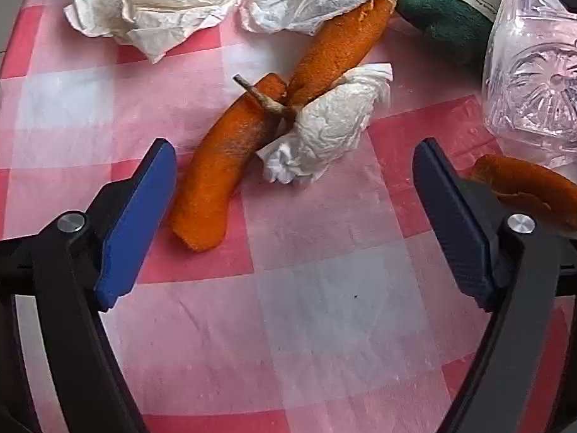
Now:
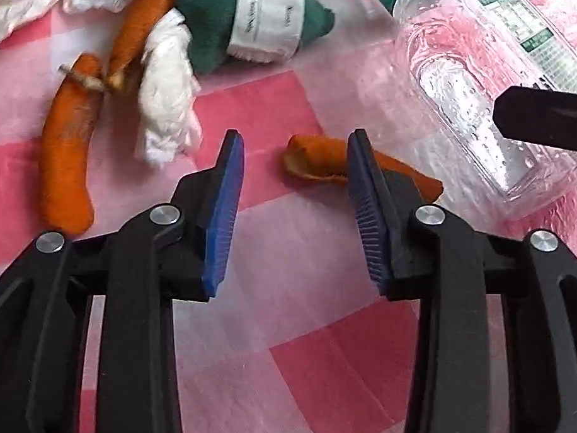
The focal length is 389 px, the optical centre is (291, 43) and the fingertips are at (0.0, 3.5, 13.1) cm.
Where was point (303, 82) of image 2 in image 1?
[482, 107]
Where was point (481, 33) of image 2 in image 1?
out of view
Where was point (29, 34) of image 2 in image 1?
[197, 43]
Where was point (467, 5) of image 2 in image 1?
out of view
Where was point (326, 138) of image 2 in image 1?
[507, 158]
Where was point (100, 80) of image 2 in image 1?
[281, 103]
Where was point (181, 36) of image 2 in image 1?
[379, 73]
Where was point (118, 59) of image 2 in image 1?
[305, 86]
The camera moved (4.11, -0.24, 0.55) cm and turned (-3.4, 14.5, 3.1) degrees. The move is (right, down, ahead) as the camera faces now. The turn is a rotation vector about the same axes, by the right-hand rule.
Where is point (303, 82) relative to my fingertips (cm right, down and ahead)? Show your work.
Match in image 1: (482, 107)
Lens distortion: too large to triangulate
Depth ≈ 17.8 cm
Right of the camera = (x − centre x) × depth ÷ focal length = (303 − 291) × 17.8 ÷ 389 = 0.5 cm
Down from the camera = (y − centre y) × depth ÷ focal length = (82 − 43) × 17.8 ÷ 389 = 1.8 cm
From the fingertips = (right, down, depth) − fingertips = (0.5, 1.8, 17.8) − (0.0, 3.5, 13.1) = (0.5, -1.7, 4.7) cm
Between the fingers? no
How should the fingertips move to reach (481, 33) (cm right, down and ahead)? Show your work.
Match in image 1: out of view, so can't triangulate
Depth ≈ 13.6 cm
Right of the camera ≈ 7.2 cm
Down from the camera ≈ -0.4 cm
From the fingertips = (right, down, depth) − fingertips = (7.2, -0.4, 13.6) − (0.0, 3.5, 13.1) = (7.2, -3.9, 0.5) cm
Between the fingers? no
